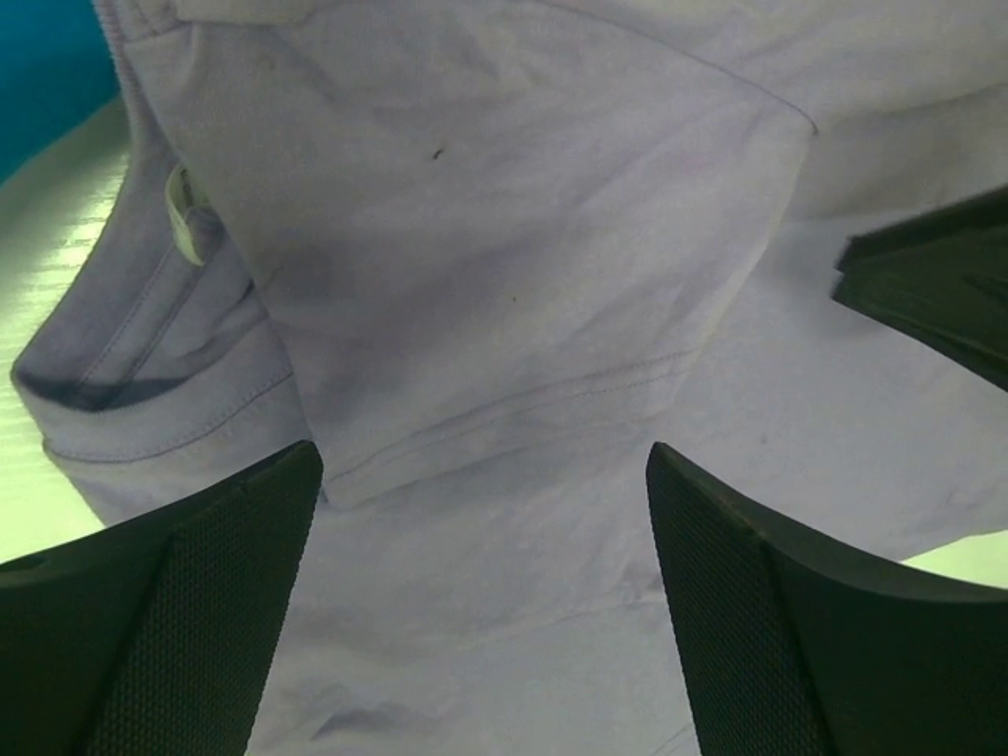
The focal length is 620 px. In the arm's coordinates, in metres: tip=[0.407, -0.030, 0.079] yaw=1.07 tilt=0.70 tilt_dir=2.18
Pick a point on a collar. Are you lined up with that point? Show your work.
Collar: pixel (158, 300)
Going straight down, the gripper lands at: (421, 389)
Offset right in the image ≈ -0.074 m
Offset up in the image ≈ 0.033 m
Image right, in the arm's axes = (cos(yaw), sin(yaw)) = (cos(1.07), sin(1.07)) = (0.480, 0.877)
Image up, in the arm's axes = (-sin(yaw), cos(yaw)) = (-0.877, 0.480)
Move = offset right × image right + offset up × image up = -0.074 × (0.480, 0.877) + 0.033 × (-0.877, 0.480) = (-0.064, -0.049) m
New position = tip + move = (0.407, -0.030) + (-0.064, -0.049) = (0.343, -0.079) m
Length of the move = √((-0.064)² + (-0.049)²) = 0.081 m
Lined up (within 0.02 m)? 0.081 ≥ 0.02, so no
